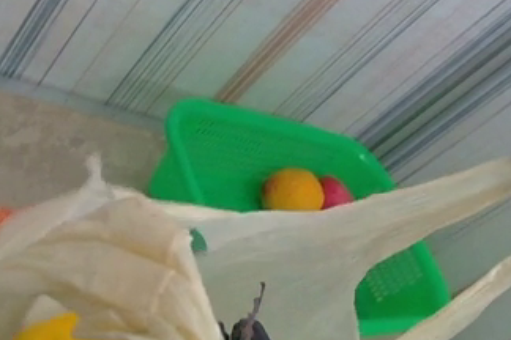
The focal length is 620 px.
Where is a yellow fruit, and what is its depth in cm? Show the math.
Position in the image: (292, 189)
Endpoints: (262, 189), (322, 189)
Size in the image = 322 - 262 = 60 px
Real size ≈ 7.2 cm
Depth = focal length * real size / size in the image = 620 * 7.2 / 60 = 74.4 cm
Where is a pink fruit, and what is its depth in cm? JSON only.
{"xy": [330, 189], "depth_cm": 77.9}
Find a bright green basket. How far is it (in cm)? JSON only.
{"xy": [224, 150], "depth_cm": 70.8}
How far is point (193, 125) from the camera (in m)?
0.651
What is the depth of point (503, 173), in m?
0.248
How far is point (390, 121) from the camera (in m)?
0.921
